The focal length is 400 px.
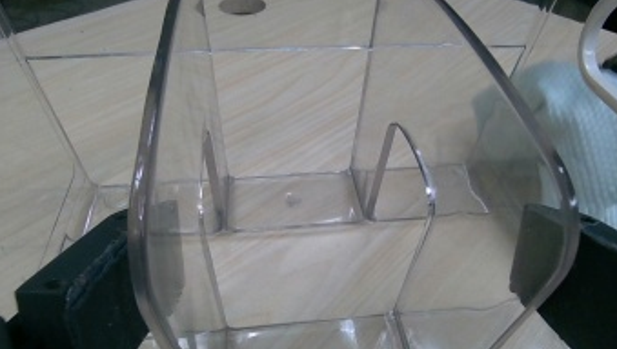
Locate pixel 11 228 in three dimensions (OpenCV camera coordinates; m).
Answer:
(-0.164, 0.030, 0.216)

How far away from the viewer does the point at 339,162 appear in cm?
26.0

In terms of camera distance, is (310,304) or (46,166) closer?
(310,304)

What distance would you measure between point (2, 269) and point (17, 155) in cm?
9.1

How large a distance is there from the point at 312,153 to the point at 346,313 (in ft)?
0.37

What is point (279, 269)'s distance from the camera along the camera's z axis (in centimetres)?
20.2

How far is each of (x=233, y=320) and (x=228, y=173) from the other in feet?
0.31

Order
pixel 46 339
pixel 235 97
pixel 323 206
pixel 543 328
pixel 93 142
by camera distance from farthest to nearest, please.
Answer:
pixel 235 97 > pixel 93 142 > pixel 323 206 > pixel 543 328 > pixel 46 339

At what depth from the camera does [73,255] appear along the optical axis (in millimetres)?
66

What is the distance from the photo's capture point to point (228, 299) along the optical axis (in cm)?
19.0

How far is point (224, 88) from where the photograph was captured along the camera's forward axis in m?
0.32

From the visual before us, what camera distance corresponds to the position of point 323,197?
0.24 meters

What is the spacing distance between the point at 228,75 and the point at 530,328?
273 millimetres

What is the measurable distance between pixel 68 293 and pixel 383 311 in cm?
15.9

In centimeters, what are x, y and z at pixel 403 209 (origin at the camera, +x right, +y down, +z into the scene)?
(5.6, 2.1, 23.2)

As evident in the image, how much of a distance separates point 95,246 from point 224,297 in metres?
0.13

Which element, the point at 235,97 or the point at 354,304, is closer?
the point at 354,304

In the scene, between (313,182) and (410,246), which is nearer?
(410,246)

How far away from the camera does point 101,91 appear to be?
0.31 m

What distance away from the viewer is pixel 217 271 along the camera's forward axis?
201mm

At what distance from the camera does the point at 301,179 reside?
0.816 feet

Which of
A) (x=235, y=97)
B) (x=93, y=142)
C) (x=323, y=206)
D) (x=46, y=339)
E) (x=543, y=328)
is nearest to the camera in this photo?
(x=46, y=339)

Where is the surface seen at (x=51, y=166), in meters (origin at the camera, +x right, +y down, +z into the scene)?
(-0.163, -0.005, 0.250)
